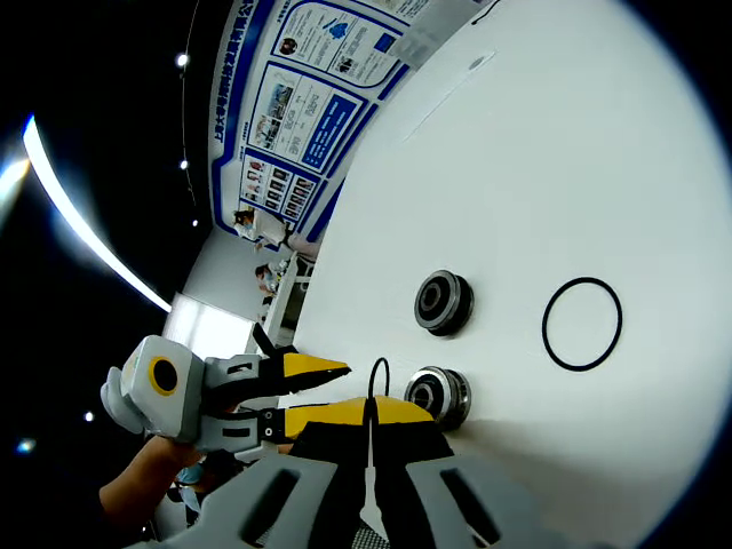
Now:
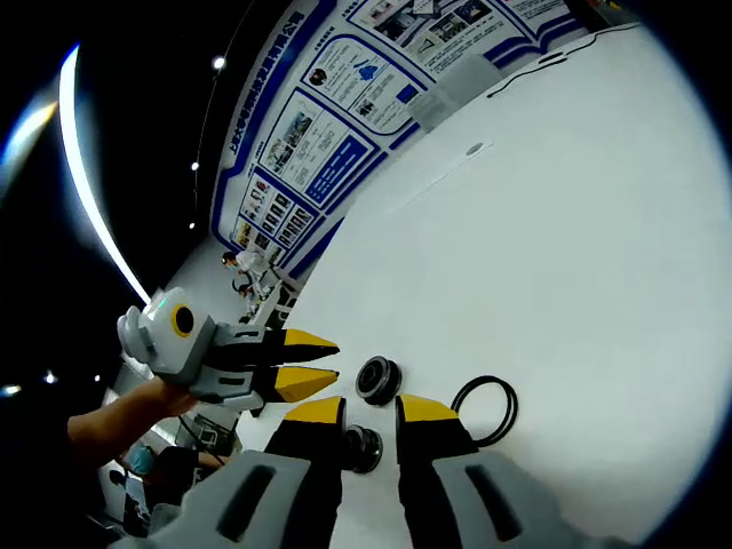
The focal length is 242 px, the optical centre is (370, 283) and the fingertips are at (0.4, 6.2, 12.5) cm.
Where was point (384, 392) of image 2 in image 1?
[457, 316]
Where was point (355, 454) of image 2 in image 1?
[437, 408]
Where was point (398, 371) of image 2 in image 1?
[468, 286]
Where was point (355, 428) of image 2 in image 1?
[430, 371]
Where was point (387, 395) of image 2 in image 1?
[460, 319]
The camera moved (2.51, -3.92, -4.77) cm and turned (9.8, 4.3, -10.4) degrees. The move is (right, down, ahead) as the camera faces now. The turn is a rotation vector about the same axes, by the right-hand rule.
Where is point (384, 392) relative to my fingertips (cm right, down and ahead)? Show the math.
Same point in image 1: (457, 316)
Lens distortion: small
Corrected for the turn = (457, 316) rotated by (-9.8, -4.3, 10.4) degrees = (429, 372)
Parallax in x = 429 - 384 = 45 px
Pixels from centre = 429 - 370 = 59 px
Depth = (focal length × move right - pixels from centre × move ahead) / parallax = (242 × 2.51 - 59 × (-4.77)) / 45 = (607.42 - (-281.43)) / 45 = 888.85 / 45 = 19.8 cm
Right of the camera ≈ 1.2 cm
Down from the camera ≈ 9.6 cm
From the fingertips = (right, down, depth) - fingertips = (1.2, 9.6, 19.8) - (0.4, 6.2, 12.5) = (0.8, 3.4, 7.3) cm
Is that point where the fingertips would close? no
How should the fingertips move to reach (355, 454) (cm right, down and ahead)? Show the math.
Same point in image 1: (437, 408)
Lens distortion: too large to triangulate
Depth ≈ 15.1 cm
Right of the camera ≈ -1.2 cm
Down from the camera ≈ 13.0 cm
From the fingertips = (right, down, depth) - fingertips = (-1.2, 13.0, 15.1) - (0.4, 6.2, 12.5) = (-1.6, 6.8, 2.6) cm
Is that point where the fingertips would close? no
